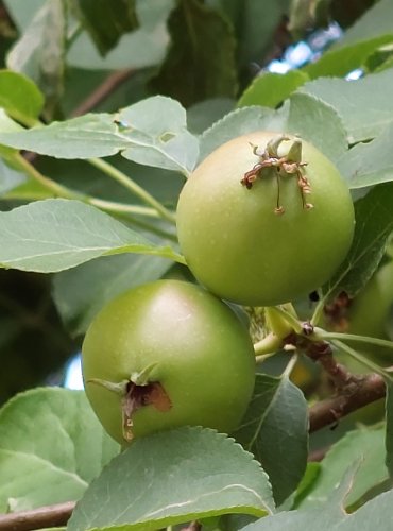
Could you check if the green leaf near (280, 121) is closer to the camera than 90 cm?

Yep

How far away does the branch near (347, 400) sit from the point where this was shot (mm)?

Estimated at 380 mm.

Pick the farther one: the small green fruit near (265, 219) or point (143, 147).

Point (143, 147), it's more distant.

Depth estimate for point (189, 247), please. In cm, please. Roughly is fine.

It's about 32 cm away.

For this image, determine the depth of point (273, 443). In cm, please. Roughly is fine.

It's roughly 36 cm from the lens.

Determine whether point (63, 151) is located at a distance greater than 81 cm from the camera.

Nope

